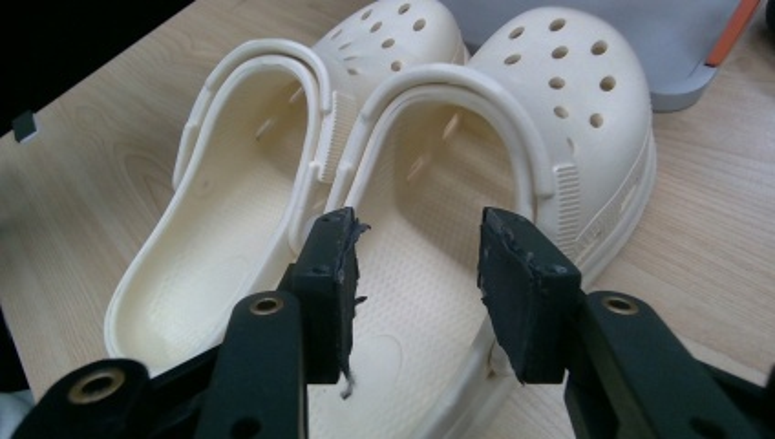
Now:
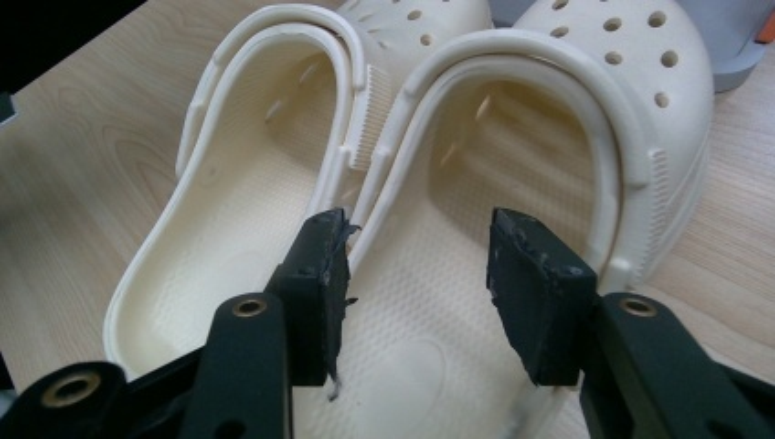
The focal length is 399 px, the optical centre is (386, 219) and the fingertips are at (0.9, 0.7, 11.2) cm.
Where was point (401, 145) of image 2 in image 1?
[361, 161]
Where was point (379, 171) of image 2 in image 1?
[342, 183]
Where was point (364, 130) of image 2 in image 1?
[331, 148]
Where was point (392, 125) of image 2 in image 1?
[352, 143]
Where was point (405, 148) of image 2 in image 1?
[364, 164]
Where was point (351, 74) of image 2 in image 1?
[320, 99]
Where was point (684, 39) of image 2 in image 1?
[623, 65]
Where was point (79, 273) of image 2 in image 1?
[88, 276]
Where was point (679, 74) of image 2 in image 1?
[615, 97]
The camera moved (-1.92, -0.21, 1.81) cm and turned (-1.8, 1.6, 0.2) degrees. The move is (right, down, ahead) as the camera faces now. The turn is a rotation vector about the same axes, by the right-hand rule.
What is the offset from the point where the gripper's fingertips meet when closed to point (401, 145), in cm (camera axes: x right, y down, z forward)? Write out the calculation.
In image 1: (361, 161)
Lens distortion: small
With the camera's turn undone = (361, 161) rotated by (1.8, -1.6, -0.2) degrees = (349, 148)
Shift in x = 349 - 401 = -52 px
Pixels from centre = 349 - 386 = -37 px
Depth = (focal length · move right - pixels from centre · move ahead) / shift = (399 · (-1.92) - (-37) · 1.81) / (-52) = (-766.08 - (-66.97)) / (-52) = -699.11 / (-52) = 13.4 cm
Right of the camera = (x - centre x) · depth / focal length = (401 - 386) · 13.4 / 399 = 0.5 cm
Down from the camera = (y - centre y) · depth / focal length = (145 - 219) · 13.4 / 399 = -2.5 cm
From the fingertips = (right, down, depth) - fingertips = (0.5, -2.5, 13.4) - (0.9, 0.7, 11.2) = (-0.4, -3.2, 2.2) cm
Between the fingers? no
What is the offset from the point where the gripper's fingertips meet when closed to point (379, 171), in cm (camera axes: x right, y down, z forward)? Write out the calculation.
In image 1: (342, 183)
Lens distortion: small
With the camera's turn undone = (342, 183) rotated by (1.8, -1.6, -0.2) degrees = (330, 170)
Shift in x = 330 - 379 = -49 px
Pixels from centre = 330 - 386 = -56 px
Depth = (focal length · move right - pixels from centre · move ahead) / shift = (399 · (-1.92) - (-56) · 1.81) / (-49) = (-766.08 - (-101.36)) / (-49) = -664.72 / (-49) = 13.6 cm
Right of the camera = (x - centre x) · depth / focal length = (379 - 386) · 13.6 / 399 = -0.2 cm
Down from the camera = (y - centre y) · depth / focal length = (171 - 219) · 13.6 / 399 = -1.6 cm
From the fingertips = (right, down, depth) - fingertips = (-0.2, -1.6, 13.6) - (0.9, 0.7, 11.2) = (-1.1, -2.3, 2.4) cm
Between the fingers? no
